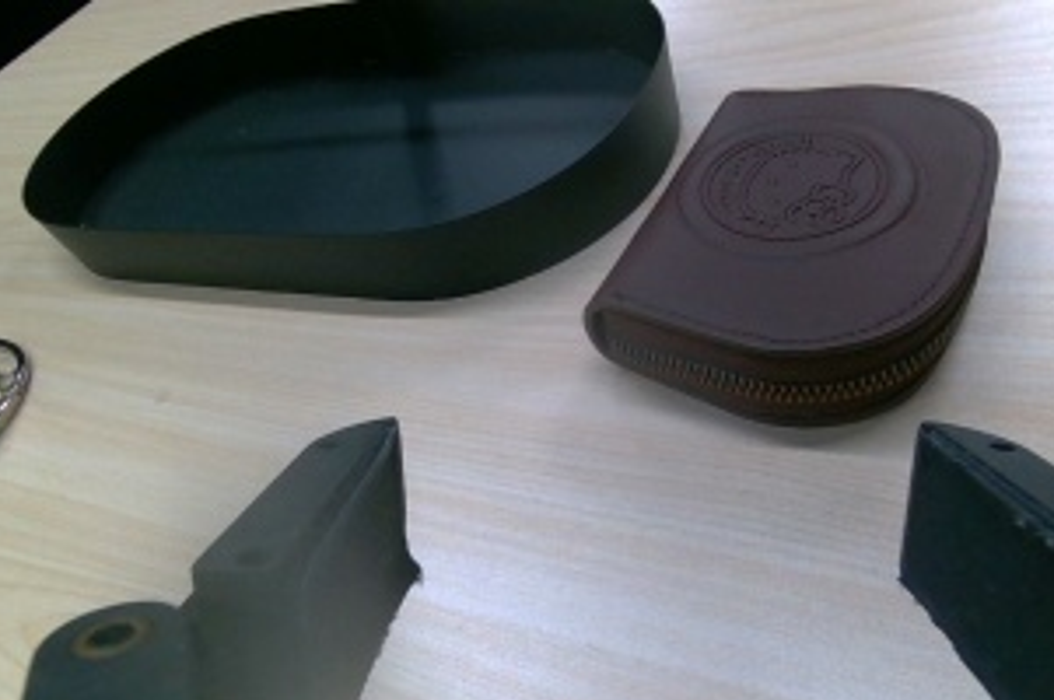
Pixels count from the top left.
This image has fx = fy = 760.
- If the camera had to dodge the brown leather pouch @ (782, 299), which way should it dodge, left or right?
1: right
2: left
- 2
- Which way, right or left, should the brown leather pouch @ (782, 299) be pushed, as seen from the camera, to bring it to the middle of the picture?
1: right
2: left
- 2
